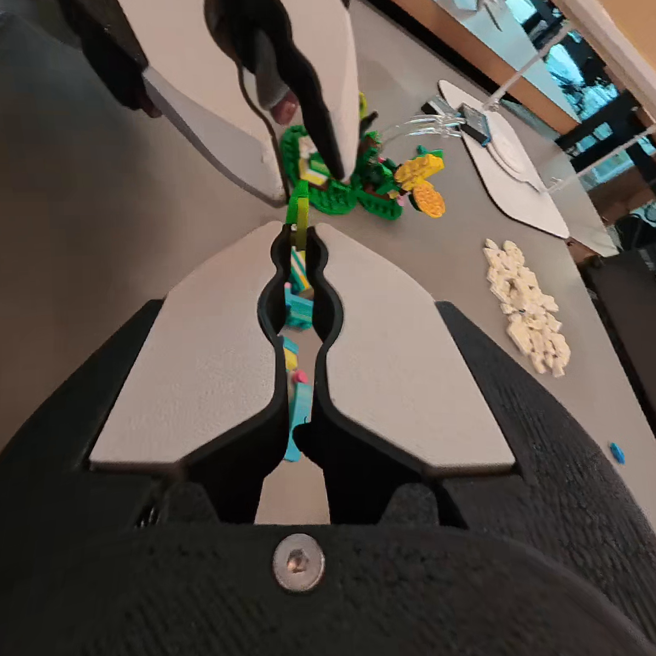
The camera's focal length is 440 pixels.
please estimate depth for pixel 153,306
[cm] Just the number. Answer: 9.3
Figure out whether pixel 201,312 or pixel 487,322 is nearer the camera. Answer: pixel 201,312
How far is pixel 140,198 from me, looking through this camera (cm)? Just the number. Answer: 20.8
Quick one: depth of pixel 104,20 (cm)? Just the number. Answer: 10.8
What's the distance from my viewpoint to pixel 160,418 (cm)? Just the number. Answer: 7.2
